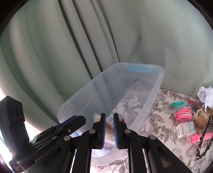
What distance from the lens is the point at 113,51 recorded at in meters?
0.323

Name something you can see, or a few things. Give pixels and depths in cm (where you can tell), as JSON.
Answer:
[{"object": "small white box", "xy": [186, 130]}, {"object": "clip", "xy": [122, 119]}, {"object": "swabs", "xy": [97, 117]}, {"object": "tape roll", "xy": [203, 119]}, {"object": "counter", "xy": [157, 117], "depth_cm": 25.7}, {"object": "curtain", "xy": [53, 46], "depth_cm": 18.6}]

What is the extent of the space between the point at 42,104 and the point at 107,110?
0.849 feet

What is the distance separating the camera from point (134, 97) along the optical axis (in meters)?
0.373

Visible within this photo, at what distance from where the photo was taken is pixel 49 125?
184 mm

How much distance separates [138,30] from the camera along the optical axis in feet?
0.743

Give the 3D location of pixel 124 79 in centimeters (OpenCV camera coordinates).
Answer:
(7.5, -6.1, 35.9)

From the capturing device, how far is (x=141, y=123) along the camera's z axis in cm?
11.3

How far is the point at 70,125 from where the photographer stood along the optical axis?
115 millimetres

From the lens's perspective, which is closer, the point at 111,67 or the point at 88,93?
the point at 88,93

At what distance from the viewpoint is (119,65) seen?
0.318m

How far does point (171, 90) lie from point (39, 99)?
509 millimetres

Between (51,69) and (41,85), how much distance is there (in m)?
0.082

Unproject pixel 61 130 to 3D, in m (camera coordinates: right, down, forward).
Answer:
(-0.066, 0.053, 0.096)

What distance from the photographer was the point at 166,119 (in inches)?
9.07

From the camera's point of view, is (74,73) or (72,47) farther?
(74,73)

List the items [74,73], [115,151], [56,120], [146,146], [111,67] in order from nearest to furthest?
[146,146] < [115,151] < [56,120] < [74,73] < [111,67]

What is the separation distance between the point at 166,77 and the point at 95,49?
0.320 m
